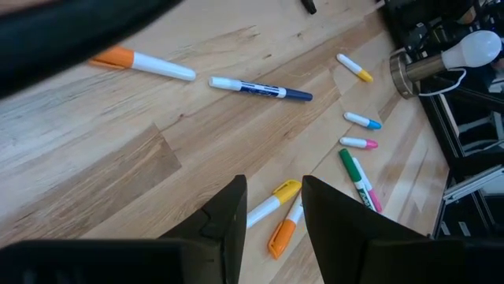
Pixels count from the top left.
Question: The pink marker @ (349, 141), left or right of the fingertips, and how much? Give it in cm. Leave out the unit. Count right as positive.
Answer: 11.9

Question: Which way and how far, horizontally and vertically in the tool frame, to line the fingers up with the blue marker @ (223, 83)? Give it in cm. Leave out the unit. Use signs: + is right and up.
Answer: (-3.9, 2.8)

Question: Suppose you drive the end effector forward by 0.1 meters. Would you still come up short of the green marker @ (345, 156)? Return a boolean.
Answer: True

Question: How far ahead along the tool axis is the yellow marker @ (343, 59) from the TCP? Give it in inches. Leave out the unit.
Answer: 12.2

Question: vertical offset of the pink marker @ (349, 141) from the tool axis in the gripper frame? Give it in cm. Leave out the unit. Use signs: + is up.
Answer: -5.9

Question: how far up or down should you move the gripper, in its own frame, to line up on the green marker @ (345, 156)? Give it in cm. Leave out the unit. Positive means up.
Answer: -7.4

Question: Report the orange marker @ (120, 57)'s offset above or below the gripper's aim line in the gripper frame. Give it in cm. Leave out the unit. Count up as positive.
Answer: 5.2

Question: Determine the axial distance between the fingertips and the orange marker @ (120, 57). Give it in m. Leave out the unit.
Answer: 0.096

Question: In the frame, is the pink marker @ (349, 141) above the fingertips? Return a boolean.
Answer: True

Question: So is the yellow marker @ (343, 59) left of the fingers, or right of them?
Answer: right

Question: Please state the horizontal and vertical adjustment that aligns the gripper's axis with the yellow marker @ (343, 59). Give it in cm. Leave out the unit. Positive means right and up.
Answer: (12.5, 4.5)

